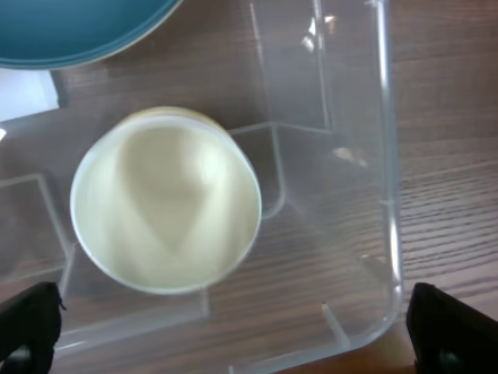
(1) Which direction, right or left, would a robot push the container at (264, 57) to get it to the light blue bowl at (11, 17)?
Solution: Left.
(2) Would a 0.08 meters advance of the gripper leave its fingertips short of the spot where they're even with the container at (264, 57)? True or false?
Solution: True.
